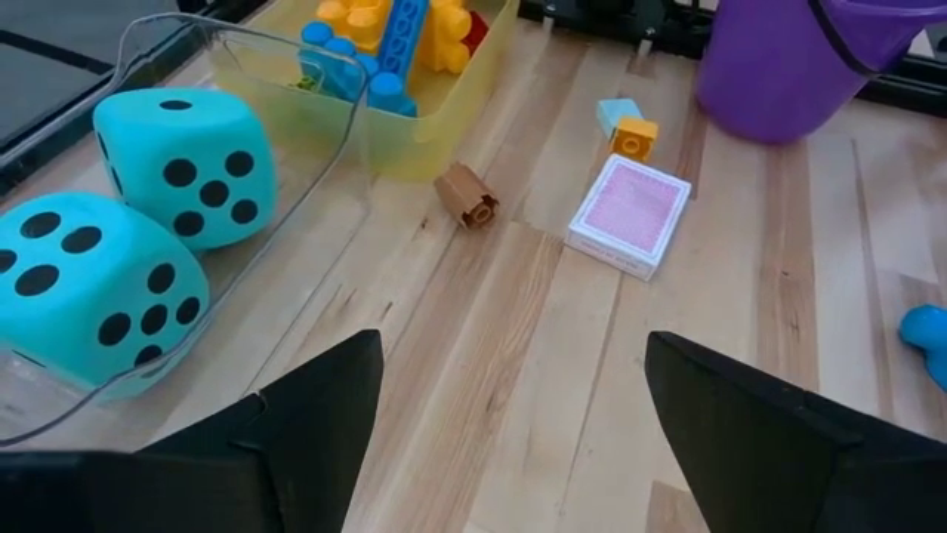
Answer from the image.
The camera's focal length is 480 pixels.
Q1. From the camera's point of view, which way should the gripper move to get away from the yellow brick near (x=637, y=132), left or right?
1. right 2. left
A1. 2.

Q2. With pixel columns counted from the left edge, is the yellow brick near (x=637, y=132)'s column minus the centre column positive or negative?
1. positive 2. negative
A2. 1.

